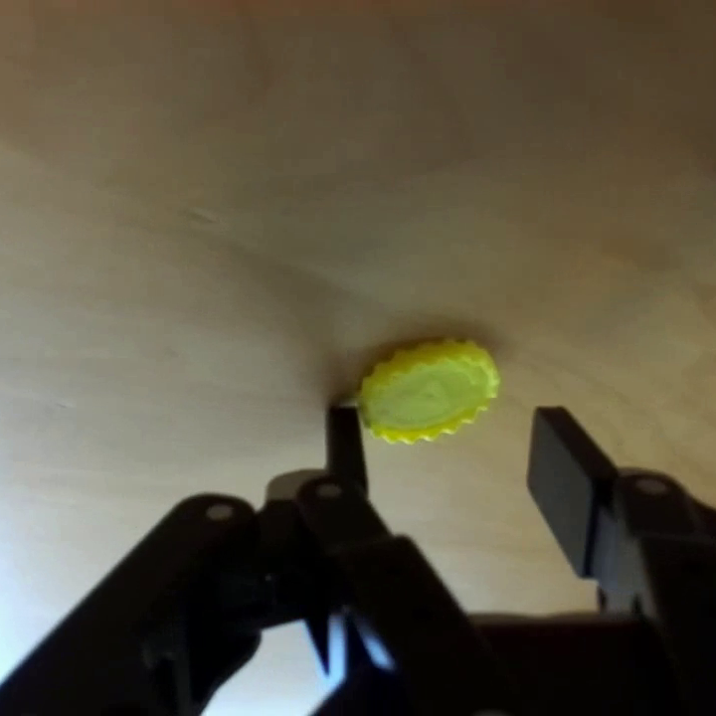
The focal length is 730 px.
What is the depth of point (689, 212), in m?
0.14
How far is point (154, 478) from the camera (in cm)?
17.0
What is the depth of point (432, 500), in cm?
21.4
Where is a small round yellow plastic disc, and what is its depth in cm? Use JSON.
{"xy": [428, 389], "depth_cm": 15.6}
